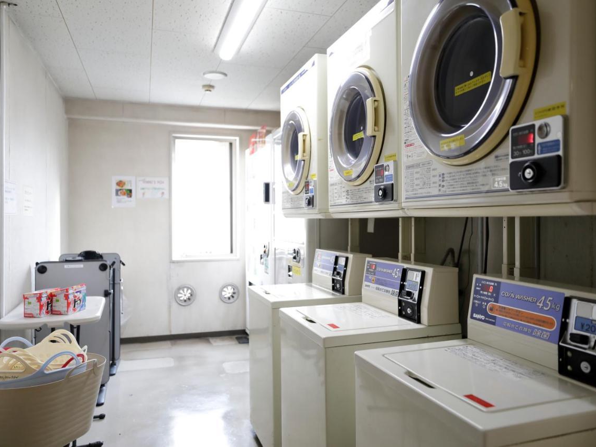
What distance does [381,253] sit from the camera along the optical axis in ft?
9.17

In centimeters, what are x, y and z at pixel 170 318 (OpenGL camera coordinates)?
(-152, -113, -498)

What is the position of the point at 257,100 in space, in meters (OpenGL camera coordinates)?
(-0.46, 1.38, -4.70)

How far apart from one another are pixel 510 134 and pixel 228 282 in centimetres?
445

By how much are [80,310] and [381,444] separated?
2.08 meters

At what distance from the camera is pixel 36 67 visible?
3294 mm

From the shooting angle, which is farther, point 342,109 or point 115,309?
point 115,309

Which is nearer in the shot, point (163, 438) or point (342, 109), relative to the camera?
point (342, 109)

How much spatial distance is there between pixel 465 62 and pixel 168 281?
437cm

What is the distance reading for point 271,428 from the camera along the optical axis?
233 centimetres

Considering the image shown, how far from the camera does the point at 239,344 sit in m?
4.83

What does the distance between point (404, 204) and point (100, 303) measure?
7.23ft

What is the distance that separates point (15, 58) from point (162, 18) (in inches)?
40.1

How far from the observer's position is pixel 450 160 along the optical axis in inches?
51.4

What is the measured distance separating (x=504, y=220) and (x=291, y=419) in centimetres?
126

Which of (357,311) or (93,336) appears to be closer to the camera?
(357,311)

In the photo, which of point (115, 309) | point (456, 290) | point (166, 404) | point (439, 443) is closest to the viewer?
point (439, 443)

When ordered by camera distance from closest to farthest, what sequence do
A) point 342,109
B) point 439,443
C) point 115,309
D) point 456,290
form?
point 439,443
point 456,290
point 342,109
point 115,309

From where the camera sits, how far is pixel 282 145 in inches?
114

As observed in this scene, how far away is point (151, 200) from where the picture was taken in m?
4.90

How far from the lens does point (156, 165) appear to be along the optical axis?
4922 millimetres

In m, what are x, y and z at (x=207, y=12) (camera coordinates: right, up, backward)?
(-0.57, 1.34, -2.65)

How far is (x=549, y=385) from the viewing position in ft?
3.54
